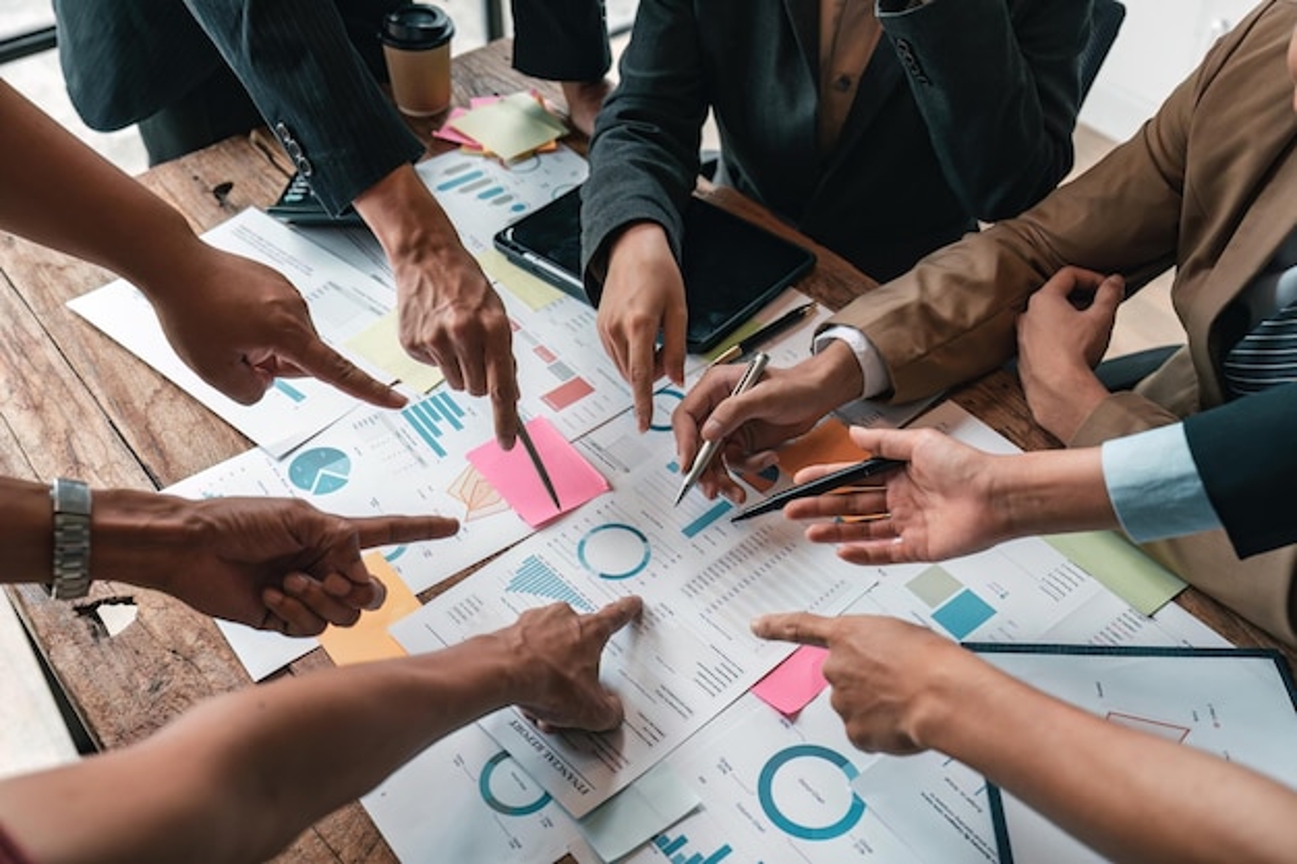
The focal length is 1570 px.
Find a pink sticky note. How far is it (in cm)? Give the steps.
Position in the image: (529, 481)
Edges: (469, 458), (606, 490)
Size in pixels = sqrt((606 - 469)**2 + (490 - 458)**2) = 141 px
Physical size ~ 9.4 cm
Distance = focal length * physical size / size in pixels = 1570 * 9.4 / 141 = 104.7 cm
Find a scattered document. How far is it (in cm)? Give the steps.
Position in the image: (284, 396)
Edges: (69, 305), (384, 313)
Size in pixels = sqrt((384 - 69)**2 + (313 - 305)**2) = 315 px
Physical size ~ 23.1 cm
Distance = focal length * physical size / size in pixels = 1570 * 23.1 / 315 = 115.1 cm
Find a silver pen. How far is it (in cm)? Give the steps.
Position in the image: (715, 446)
Edges: (676, 504), (763, 353)
Size in pixels = sqrt((763 - 676)**2 + (504 - 353)**2) = 174 px
Physical size ~ 11.9 cm
Distance = focal length * physical size / size in pixels = 1570 * 11.9 / 174 = 107.4 cm
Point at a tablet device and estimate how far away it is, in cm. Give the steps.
Position in the image: (707, 262)
Edges: (496, 237), (802, 274)
Size in pixels = sqrt((802 - 496)**2 + (274 - 237)**2) = 308 px
Physical size ~ 23.5 cm
Distance = focal length * physical size / size in pixels = 1570 * 23.5 / 308 = 119.8 cm
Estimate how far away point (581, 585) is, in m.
0.987
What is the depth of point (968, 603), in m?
0.975
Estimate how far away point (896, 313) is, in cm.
110.0
